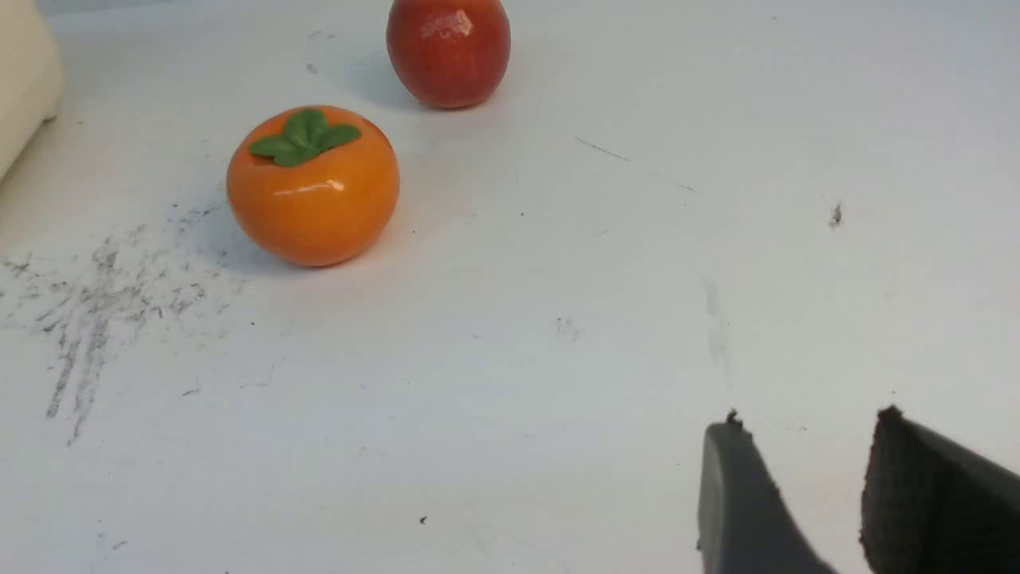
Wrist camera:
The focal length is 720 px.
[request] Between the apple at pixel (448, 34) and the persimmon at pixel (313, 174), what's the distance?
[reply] Somewhere around 5.9 inches.
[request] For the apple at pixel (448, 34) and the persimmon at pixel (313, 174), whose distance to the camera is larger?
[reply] That's the apple.
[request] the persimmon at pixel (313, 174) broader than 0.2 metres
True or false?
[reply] false
